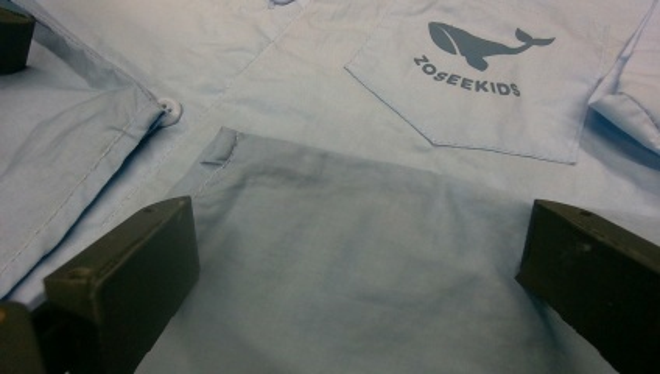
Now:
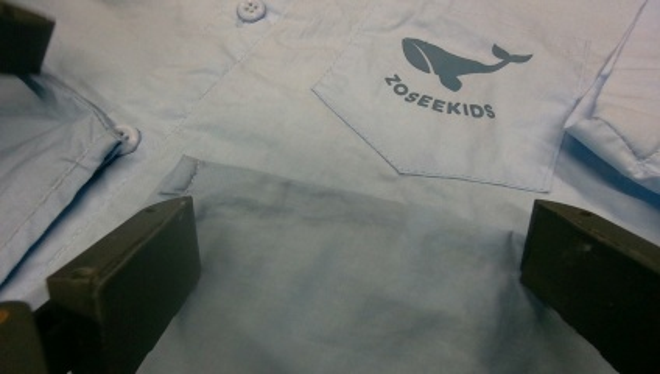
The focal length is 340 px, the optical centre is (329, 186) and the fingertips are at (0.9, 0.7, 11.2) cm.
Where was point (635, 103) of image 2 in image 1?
[656, 81]
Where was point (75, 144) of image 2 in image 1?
[121, 113]
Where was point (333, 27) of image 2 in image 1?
[362, 10]
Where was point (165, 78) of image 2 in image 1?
[203, 56]
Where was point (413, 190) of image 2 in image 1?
[446, 161]
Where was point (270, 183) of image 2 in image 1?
[307, 154]
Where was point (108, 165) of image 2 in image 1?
[151, 136]
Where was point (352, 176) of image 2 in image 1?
[388, 147]
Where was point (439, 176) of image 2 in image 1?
[471, 148]
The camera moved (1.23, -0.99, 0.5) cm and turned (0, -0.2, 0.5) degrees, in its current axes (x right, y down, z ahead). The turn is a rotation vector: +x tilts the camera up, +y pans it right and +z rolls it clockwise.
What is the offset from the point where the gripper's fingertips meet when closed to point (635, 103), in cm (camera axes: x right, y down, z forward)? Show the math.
In image 1: (656, 81)
Lens distortion: small
With the camera's turn undone = (656, 81) rotated by (0, 0.2, -0.5) degrees = (657, 78)
Disparity in y = 78 − 103 = -25 px
Pixels from centre = 78 − 186 = -108 px
Depth = (focal length × move down − pixels from centre × move ahead) ÷ disparity = (340 × (-0.99) − (-108) × 0.5) ÷ (-25) = (-336.6 − (-54)) ÷ (-25) = -282.6 ÷ (-25) = 11.3 cm
Right of the camera = (x − centre x) × depth ÷ focal length = (635 − 329) × 11.3 ÷ 340 = 10.2 cm
Down from the camera = (y − centre y) × depth ÷ focal length = (103 − 186) × 11.3 ÷ 340 = -2.8 cm
Offset = (right, down, depth) − fingertips = (10.2, -2.8, 11.3) − (0.9, 0.7, 11.2) = (9.3, -3.5, 0.1) cm
Is that point where the fingertips would close? no
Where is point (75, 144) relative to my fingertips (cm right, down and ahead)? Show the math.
In image 1: (121, 113)
Lens distortion: small
With the camera's turn undone = (121, 113) rotated by (0, 0.2, -0.5) degrees = (122, 115)
Disparity in x = 122 − 75 = 47 px
Pixels from centre = 122 − 329 = -207 px
Depth = (focal length × move right − pixels from centre × move ahead) ÷ disparity = (340 × 1.23 − (-207) × 0.5) ÷ 47 = (418.2 − (-103.5)) ÷ 47 = 521.7 ÷ 47 = 11.1 cm
Right of the camera = (x − centre x) × depth ÷ focal length = (75 − 329) × 11.1 ÷ 340 = -8.3 cm
Down from the camera = (y − centre y) × depth ÷ focal length = (144 − 186) × 11.1 ÷ 340 = -1.4 cm
Offset = (right, down, depth) − fingertips = (-8.3, -1.4, 11.1) − (0.9, 0.7, 11.2) = (-9.2, -2.1, -0.1) cm
Is that point where the fingertips would close? no
